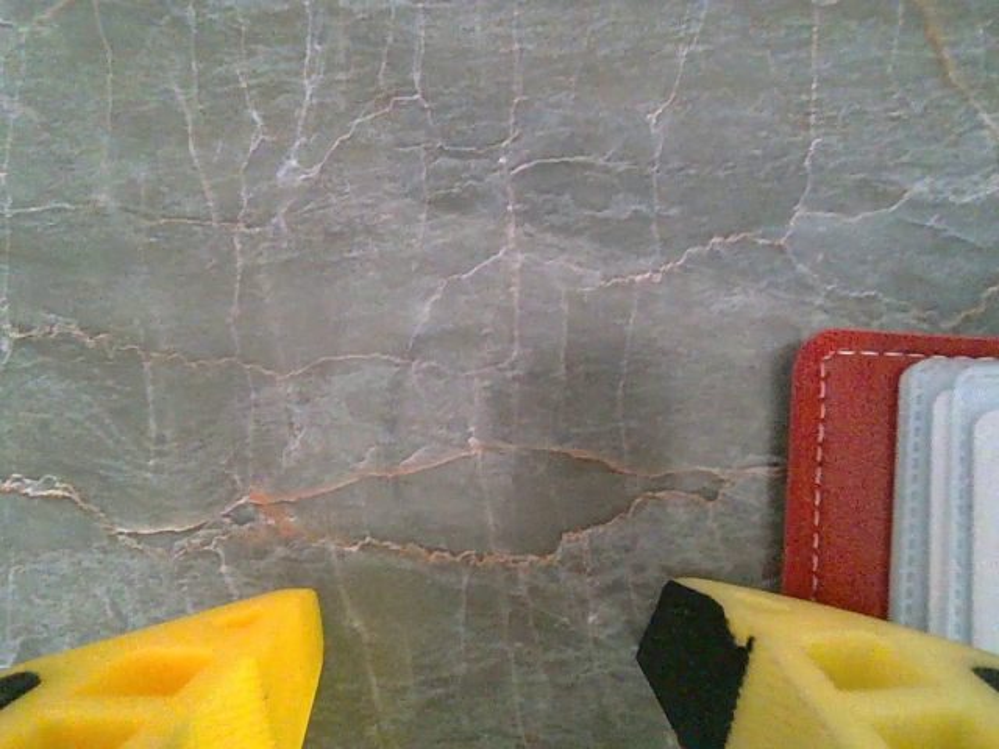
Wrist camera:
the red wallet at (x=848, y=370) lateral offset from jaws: right 0.05 m
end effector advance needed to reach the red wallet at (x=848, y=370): 0.01 m
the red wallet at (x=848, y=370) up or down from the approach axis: up
